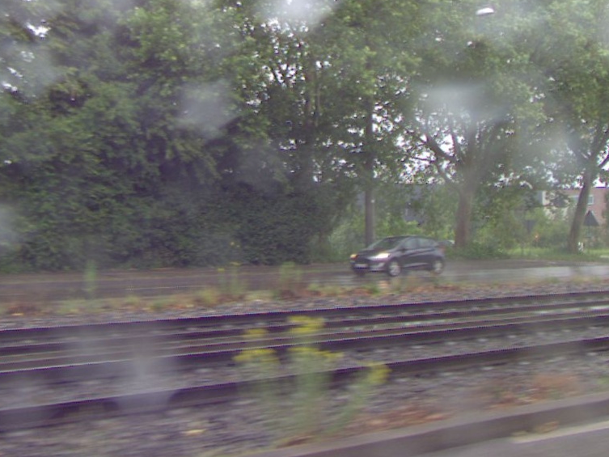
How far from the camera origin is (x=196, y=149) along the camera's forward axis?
95.6 ft

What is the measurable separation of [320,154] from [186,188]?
10.9 meters

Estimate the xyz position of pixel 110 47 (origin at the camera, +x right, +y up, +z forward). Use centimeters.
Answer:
(-781, 704, 3118)

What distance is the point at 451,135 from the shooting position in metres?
47.8

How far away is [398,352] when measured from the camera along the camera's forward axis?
966 cm

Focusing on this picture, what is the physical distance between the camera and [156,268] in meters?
26.5

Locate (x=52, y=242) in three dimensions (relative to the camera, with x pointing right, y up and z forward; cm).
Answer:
(-883, -48, 2692)

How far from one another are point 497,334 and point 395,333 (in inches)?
63.9

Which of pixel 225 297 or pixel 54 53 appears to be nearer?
pixel 225 297

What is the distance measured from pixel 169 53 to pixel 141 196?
5270 mm

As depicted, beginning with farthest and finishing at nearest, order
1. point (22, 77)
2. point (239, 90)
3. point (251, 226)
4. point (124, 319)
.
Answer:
point (239, 90), point (251, 226), point (22, 77), point (124, 319)

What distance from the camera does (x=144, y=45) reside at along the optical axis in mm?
30706

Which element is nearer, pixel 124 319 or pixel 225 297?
pixel 124 319

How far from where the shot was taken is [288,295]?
15.1 metres

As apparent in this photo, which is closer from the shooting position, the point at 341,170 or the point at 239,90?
the point at 239,90

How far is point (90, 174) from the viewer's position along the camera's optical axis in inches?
1101

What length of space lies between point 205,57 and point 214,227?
7.09m

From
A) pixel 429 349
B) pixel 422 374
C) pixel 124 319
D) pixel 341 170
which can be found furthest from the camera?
pixel 341 170

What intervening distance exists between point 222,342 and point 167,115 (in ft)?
67.4

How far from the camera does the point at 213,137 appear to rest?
3139cm

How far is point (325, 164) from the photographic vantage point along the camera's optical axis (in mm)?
38190

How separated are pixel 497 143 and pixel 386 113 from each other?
21.4 ft

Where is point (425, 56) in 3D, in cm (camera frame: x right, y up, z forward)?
(510, 727, 3630)
